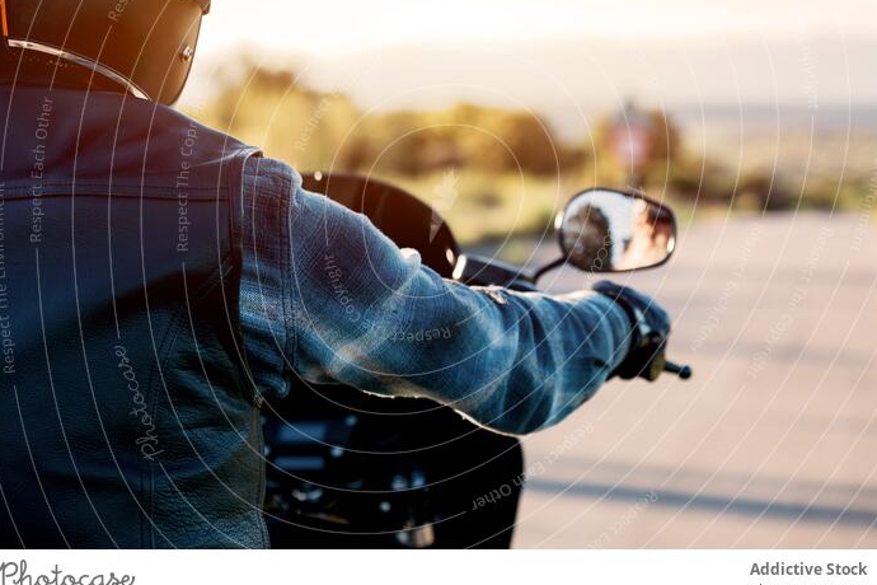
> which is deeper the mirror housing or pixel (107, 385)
The mirror housing.
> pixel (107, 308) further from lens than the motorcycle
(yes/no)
No.
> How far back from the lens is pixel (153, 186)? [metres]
1.48 m.
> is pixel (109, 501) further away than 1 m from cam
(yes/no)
Yes.
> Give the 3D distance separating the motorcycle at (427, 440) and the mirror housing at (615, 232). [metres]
0.39 m.
